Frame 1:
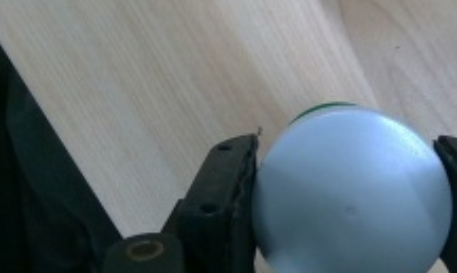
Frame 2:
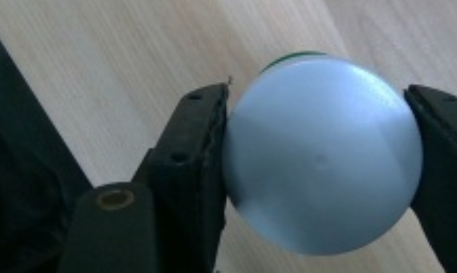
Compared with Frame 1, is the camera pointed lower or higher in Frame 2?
lower

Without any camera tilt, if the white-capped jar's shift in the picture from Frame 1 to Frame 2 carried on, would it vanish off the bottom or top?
top

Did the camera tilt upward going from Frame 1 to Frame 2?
no

